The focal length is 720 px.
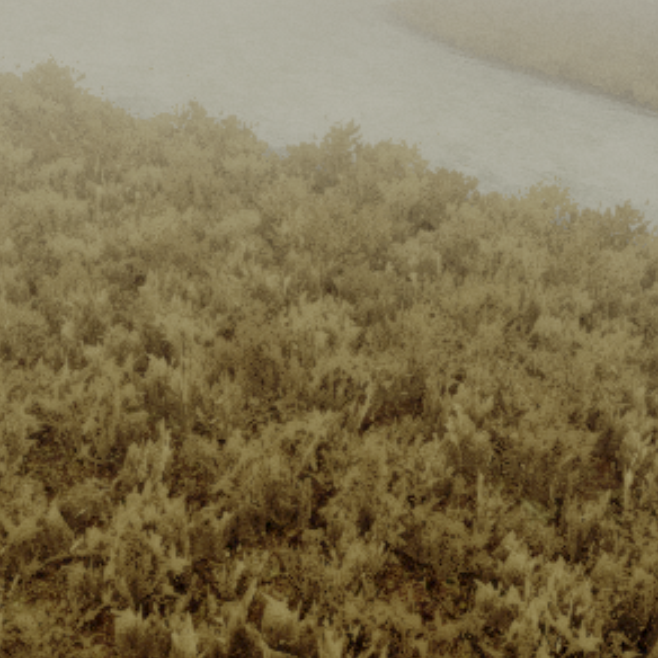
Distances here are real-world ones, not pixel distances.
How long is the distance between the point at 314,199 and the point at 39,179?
269cm

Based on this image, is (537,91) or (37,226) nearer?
(37,226)

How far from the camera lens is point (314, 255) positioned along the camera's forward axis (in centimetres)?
613

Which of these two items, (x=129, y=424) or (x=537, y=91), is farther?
(x=537, y=91)

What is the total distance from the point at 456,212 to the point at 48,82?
18.7 feet

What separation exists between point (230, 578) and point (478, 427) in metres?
1.90

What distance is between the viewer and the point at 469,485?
15.0 ft

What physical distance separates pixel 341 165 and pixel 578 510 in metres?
5.50

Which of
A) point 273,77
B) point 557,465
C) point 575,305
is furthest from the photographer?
point 273,77

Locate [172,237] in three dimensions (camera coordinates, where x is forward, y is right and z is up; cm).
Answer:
(586, -122, 76)

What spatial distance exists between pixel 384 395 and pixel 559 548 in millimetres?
1594

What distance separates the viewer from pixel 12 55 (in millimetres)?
13631

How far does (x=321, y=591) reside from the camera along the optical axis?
3538 millimetres

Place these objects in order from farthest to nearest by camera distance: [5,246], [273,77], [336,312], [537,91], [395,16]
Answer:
1. [395,16]
2. [537,91]
3. [273,77]
4. [5,246]
5. [336,312]

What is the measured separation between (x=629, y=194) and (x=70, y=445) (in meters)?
8.63

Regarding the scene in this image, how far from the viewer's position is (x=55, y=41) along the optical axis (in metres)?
15.3

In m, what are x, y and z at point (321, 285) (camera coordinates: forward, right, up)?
(6.33, -0.04, 0.41)

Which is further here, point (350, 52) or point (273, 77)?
point (350, 52)

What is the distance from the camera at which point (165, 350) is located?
5339 millimetres

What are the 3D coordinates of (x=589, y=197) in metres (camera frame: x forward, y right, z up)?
(9.78, 3.72, 1.89)

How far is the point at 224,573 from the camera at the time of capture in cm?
372

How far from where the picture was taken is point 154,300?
17.3 feet

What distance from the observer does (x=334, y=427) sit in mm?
4642
